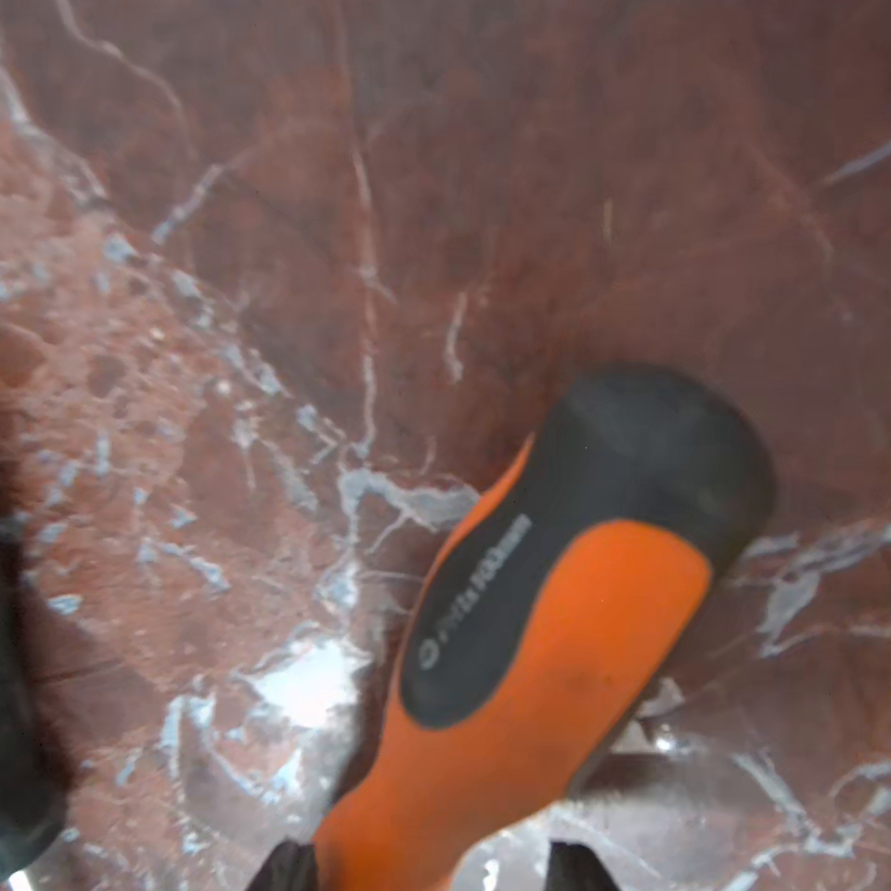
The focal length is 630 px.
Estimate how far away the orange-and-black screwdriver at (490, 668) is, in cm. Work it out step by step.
Physical size ≈ 2.6 cm
Endpoints: (413, 614), (604, 748)
Apparent size = sqrt((604 - 413)^2 + (748 - 614)^2) = 233 px
Distance from the camera = focal length * physical size / apparent size = 630 * 2.6 / 233 = 7.0 cm
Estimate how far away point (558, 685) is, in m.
0.066
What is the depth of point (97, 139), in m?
0.090
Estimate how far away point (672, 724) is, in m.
0.099
